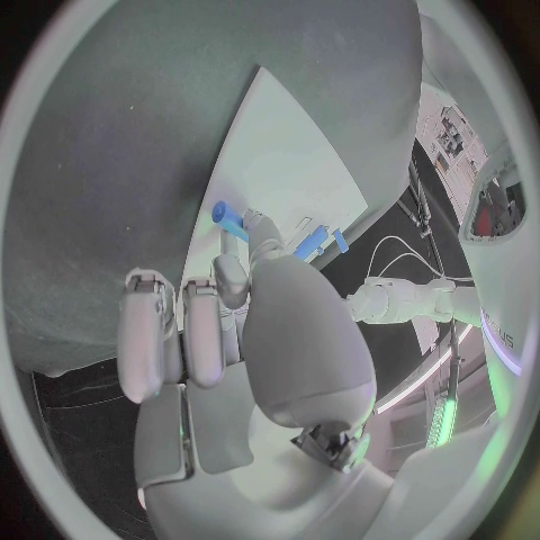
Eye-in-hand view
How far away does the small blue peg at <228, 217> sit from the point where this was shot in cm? About 10.9 cm
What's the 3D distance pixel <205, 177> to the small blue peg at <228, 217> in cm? About 3.0 cm
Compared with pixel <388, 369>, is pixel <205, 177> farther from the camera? Nope
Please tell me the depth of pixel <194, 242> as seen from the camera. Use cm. About 12.5 cm
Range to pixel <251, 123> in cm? About 7.1 cm
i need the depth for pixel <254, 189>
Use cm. About 11.3 cm
